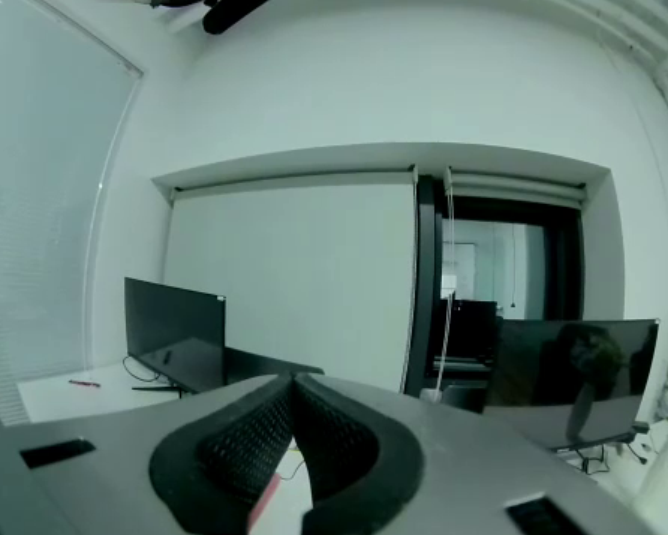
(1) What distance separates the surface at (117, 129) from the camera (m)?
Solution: 0.728 m
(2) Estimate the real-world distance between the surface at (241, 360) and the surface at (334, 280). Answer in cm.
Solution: 46.6 cm
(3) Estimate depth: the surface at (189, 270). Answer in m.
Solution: 1.042 m
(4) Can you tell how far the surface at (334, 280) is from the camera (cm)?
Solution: 91.9 cm
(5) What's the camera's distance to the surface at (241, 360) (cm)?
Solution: 69.9 cm
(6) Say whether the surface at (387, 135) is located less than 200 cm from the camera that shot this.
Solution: yes
